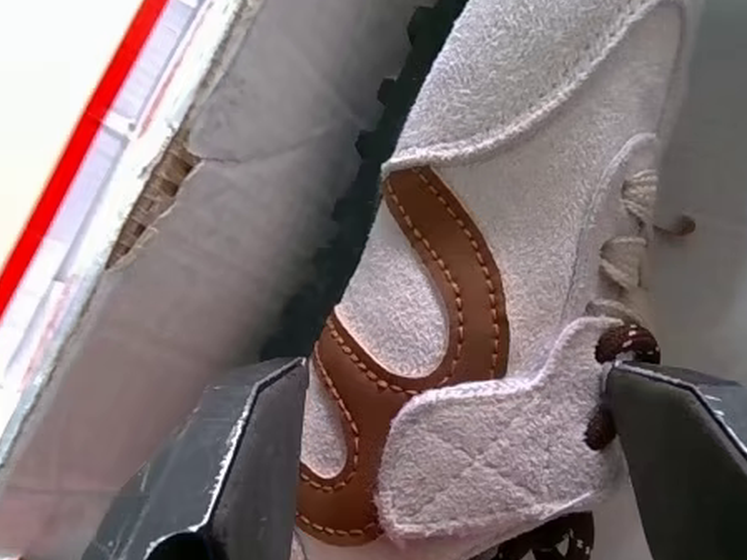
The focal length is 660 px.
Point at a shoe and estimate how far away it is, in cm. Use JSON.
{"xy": [458, 446], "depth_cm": 10.4}
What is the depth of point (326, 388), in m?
0.12
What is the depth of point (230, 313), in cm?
13.2
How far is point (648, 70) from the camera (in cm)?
11.6
